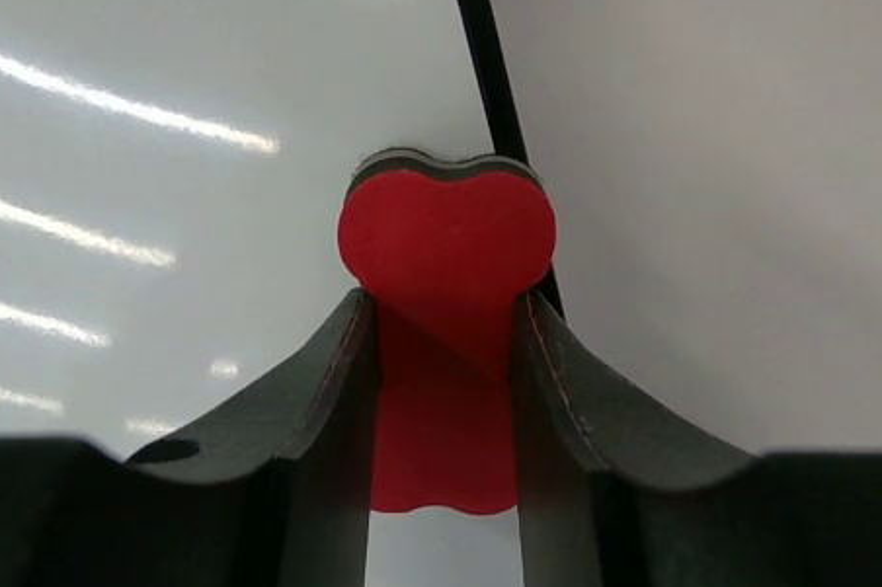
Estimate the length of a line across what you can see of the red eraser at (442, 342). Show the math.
True size ≈ 6.5 cm
Opposite edges: (436, 504), (449, 165)
Size in the image = √((449 - 436)² + (504 - 165)²) = 339 px
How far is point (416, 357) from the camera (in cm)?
13.6
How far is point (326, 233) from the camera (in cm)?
15.2
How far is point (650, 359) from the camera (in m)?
0.25
